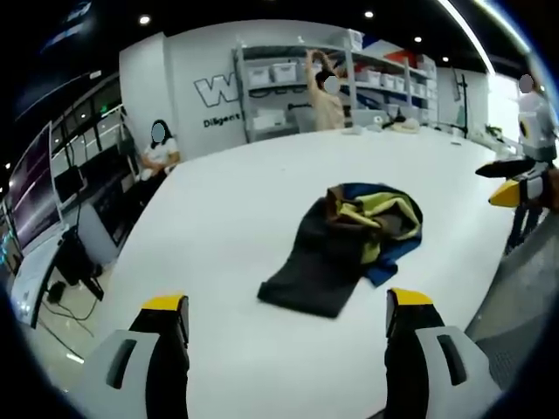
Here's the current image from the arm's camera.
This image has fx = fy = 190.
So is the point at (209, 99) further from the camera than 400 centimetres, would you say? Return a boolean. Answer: False
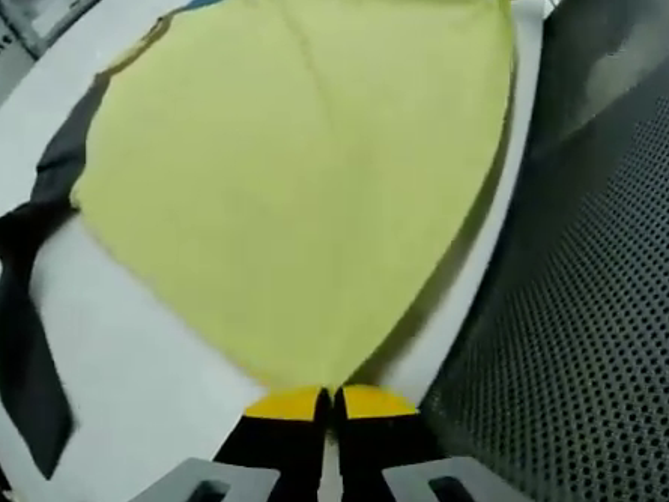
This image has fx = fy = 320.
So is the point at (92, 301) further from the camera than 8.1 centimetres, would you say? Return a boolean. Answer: True
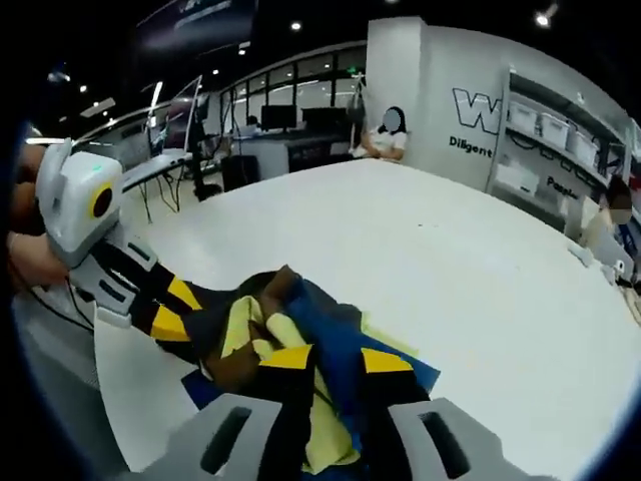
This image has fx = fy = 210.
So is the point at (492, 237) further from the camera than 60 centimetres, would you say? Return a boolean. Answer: False
